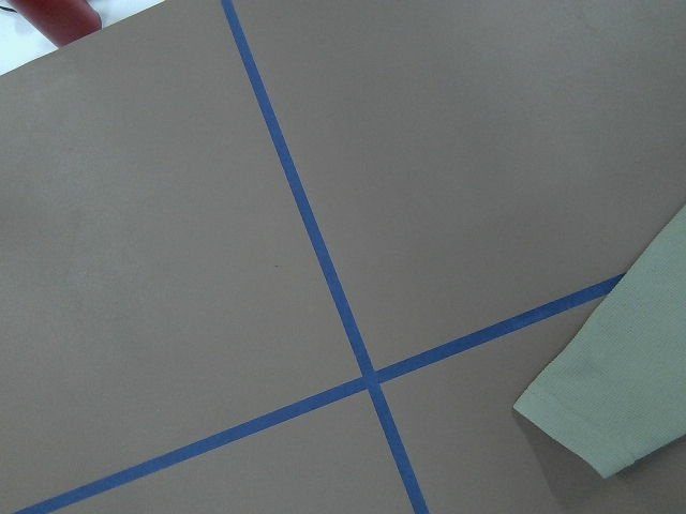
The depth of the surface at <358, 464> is 369 mm.
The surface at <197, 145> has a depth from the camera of 438 mm.
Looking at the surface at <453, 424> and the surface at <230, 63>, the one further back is the surface at <230, 63>.
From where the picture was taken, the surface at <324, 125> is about 426 mm away.
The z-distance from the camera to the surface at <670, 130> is 389 mm.
